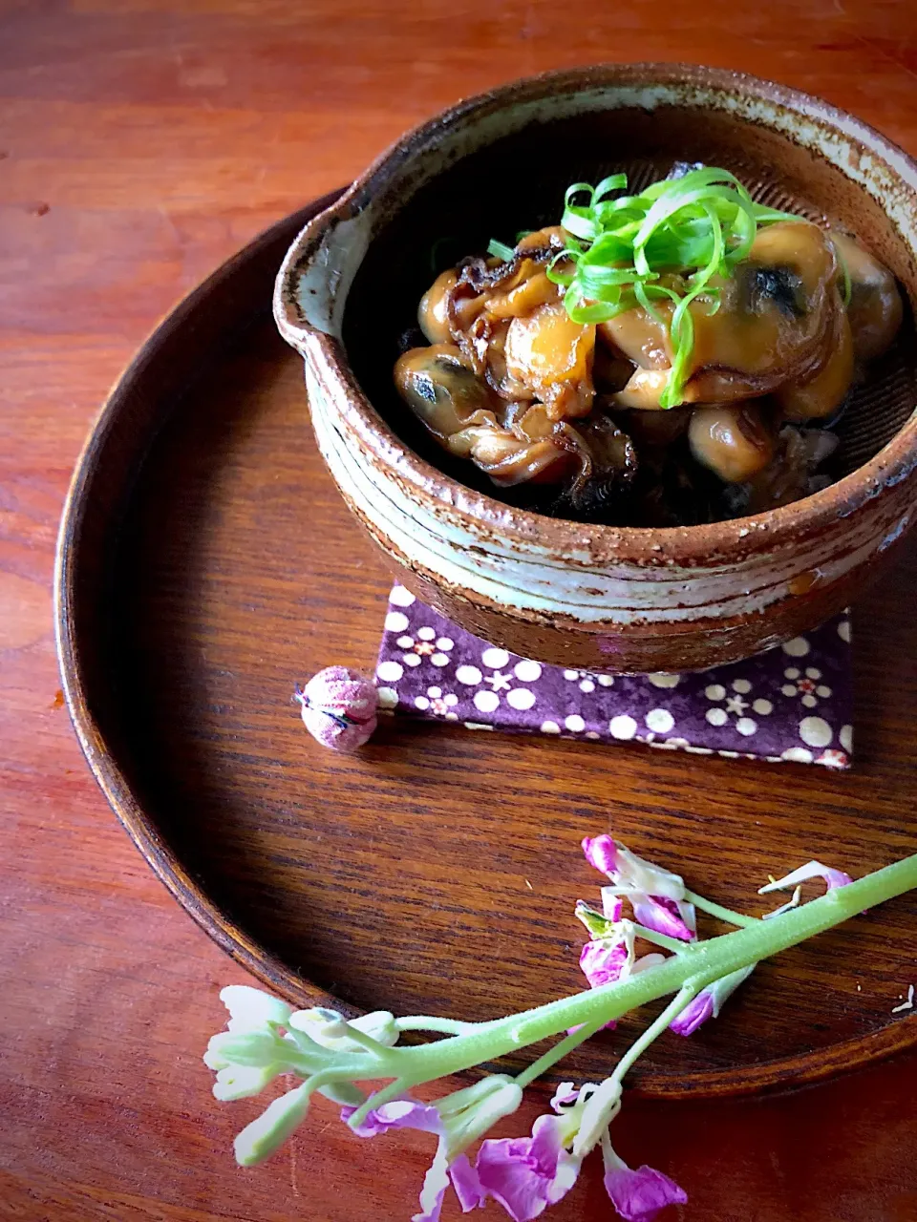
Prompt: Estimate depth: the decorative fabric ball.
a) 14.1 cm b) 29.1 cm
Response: b

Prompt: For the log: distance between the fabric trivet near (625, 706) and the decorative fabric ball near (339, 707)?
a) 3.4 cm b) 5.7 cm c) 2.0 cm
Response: b

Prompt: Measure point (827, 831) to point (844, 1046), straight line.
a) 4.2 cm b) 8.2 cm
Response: a

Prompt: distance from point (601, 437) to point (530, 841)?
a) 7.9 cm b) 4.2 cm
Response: a

